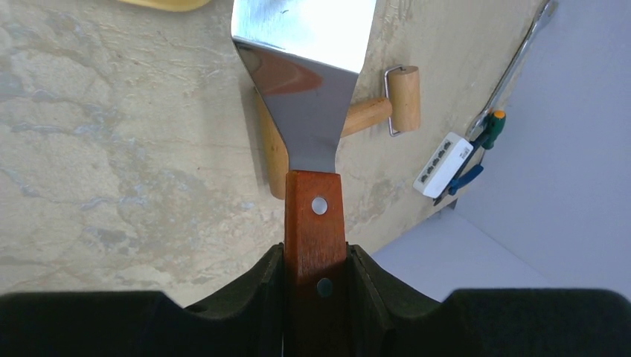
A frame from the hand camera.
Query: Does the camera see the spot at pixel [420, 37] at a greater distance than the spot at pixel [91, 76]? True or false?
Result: True.
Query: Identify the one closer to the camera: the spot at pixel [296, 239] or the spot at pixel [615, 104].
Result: The spot at pixel [296, 239].
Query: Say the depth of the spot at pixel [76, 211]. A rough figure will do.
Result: ~216 millimeters.
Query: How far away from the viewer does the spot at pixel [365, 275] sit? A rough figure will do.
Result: ~94 millimeters.
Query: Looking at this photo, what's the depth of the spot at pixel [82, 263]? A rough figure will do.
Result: ~241 millimeters.
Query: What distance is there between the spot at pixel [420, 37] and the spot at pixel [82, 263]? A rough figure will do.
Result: ~362 millimeters.
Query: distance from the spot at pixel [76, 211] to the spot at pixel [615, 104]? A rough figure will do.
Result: ~632 millimeters.
